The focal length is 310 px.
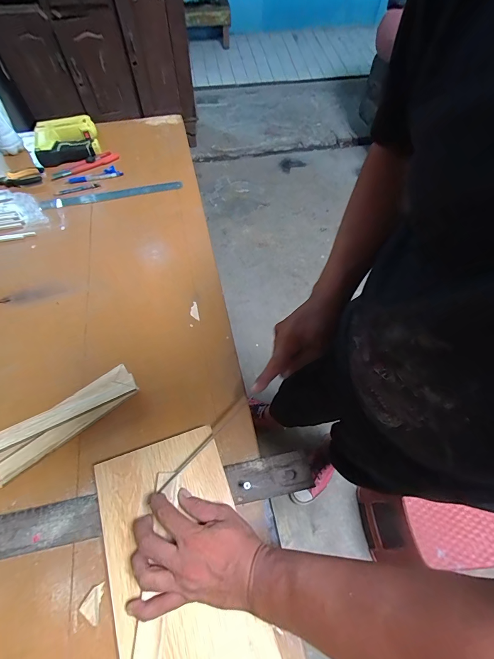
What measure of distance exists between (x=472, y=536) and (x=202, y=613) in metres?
0.841

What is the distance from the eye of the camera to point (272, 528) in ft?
1.351

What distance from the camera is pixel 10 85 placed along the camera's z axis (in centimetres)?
181.9

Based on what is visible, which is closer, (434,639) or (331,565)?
(434,639)

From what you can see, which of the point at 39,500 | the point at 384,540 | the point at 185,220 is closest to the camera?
the point at 39,500

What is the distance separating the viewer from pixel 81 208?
0.685 meters

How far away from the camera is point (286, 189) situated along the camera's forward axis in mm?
1989

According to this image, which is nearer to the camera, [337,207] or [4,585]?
[4,585]

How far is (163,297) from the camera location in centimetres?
57.1

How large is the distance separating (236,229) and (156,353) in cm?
138.1

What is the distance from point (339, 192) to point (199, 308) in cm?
175.2

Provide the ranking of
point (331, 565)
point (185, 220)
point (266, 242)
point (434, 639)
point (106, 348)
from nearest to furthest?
point (434, 639) → point (331, 565) → point (106, 348) → point (185, 220) → point (266, 242)

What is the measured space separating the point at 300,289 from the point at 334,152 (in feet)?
4.095

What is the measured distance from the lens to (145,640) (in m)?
0.326

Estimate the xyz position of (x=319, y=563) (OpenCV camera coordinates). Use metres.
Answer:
(0.064, 0.207, 0.287)

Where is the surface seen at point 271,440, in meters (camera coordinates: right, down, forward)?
(0.087, 0.406, 1.169)

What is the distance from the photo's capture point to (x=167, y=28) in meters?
1.633

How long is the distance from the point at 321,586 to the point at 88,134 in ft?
3.303

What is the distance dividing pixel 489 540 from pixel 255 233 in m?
1.539

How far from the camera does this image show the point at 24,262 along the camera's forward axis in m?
0.607

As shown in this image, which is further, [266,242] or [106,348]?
[266,242]

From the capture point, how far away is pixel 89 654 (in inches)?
13.39

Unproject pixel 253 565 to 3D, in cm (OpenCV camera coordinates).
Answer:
(0.6, 23.6, 32.1)
